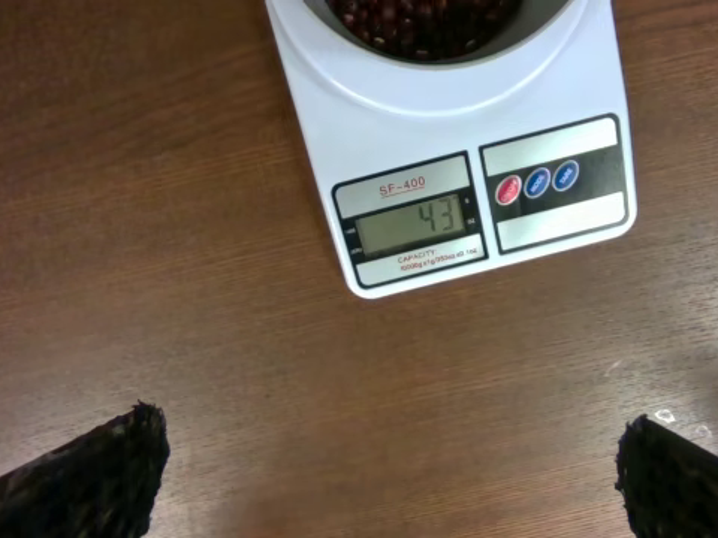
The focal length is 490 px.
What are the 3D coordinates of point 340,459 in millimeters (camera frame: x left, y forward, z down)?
(11, 288, 113)

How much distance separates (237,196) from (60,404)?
161mm

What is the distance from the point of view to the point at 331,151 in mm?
233

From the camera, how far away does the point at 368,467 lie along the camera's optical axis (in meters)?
0.288

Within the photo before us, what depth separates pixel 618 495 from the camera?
0.923 ft

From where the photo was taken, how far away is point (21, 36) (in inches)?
10.13

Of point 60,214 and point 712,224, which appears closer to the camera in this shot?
point 712,224

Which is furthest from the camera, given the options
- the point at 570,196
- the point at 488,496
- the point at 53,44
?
the point at 488,496

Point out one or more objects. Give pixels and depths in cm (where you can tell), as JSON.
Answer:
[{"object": "grey display", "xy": [409, 229], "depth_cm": 24.2}, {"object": "beans", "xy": [416, 18]}, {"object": "blue button", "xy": [563, 177], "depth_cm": 23.1}, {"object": "scale", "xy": [431, 135], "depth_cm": 22.8}, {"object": "red button", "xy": [510, 190], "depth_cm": 23.4}]

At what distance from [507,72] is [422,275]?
0.104m

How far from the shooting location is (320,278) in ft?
0.882

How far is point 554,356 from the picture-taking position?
10.55 inches

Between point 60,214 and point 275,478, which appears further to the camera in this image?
point 275,478

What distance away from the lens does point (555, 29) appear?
20.4 cm

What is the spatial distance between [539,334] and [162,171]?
22.3 centimetres

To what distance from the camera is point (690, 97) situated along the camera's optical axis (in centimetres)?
23.7

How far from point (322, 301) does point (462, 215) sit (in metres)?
0.090

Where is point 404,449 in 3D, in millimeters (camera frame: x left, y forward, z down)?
(-27, 284, 106)
